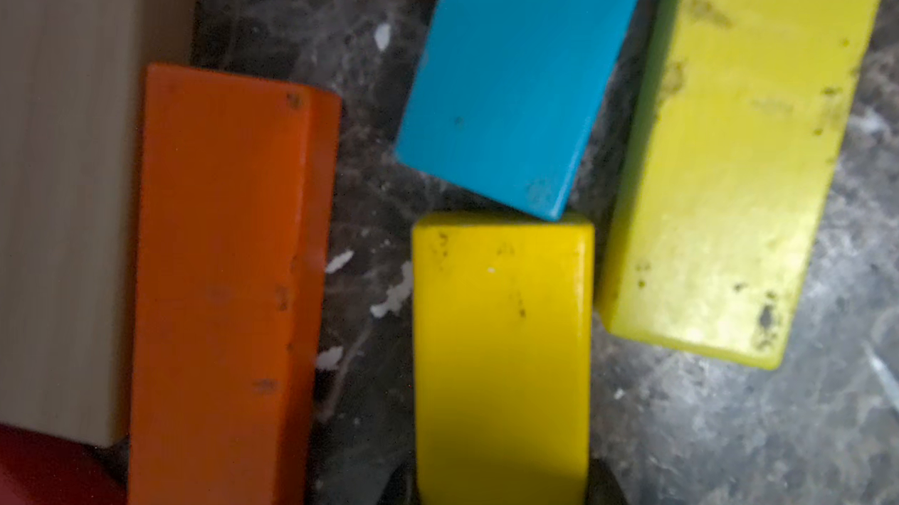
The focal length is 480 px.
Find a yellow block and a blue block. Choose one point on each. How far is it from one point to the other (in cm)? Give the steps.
Yellow block: pixel (502, 331), depth ≈ 7.6 cm
Blue block: pixel (550, 4), depth ≈ 7.5 cm
Difference in the image plane ≈ 4.9 cm
Depth difference = 7.6 − 7.5 = 0.1 cm
Distance = √(difference in the image plane² + depth difference²) = √(4.9² + 0.1²) = 4.9 cm
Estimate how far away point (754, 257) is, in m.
0.077
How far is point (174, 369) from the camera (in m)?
0.086
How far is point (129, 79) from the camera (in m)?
0.081
